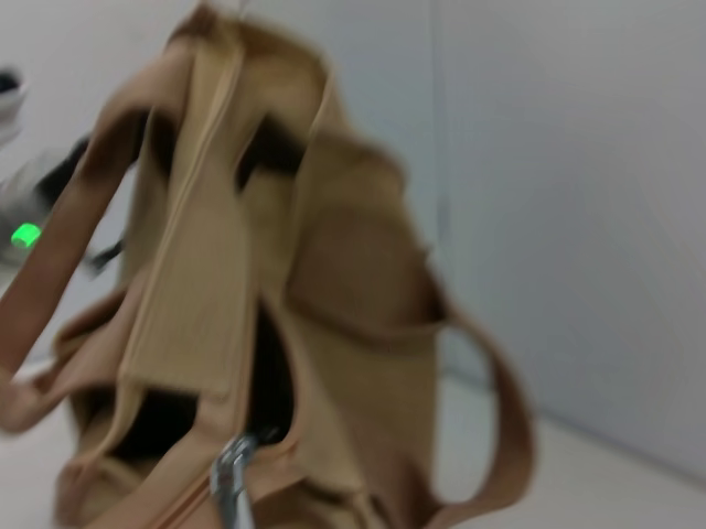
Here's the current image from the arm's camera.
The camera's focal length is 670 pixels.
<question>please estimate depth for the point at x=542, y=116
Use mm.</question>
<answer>610</answer>
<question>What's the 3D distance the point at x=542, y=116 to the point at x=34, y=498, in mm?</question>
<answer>588</answer>
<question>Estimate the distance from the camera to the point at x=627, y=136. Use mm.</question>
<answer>558</answer>
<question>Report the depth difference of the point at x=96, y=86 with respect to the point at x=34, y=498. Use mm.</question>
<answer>236</answer>
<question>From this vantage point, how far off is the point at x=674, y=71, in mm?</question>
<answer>516</answer>
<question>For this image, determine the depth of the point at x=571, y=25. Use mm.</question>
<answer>567</answer>
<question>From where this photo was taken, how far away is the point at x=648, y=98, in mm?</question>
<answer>537</answer>
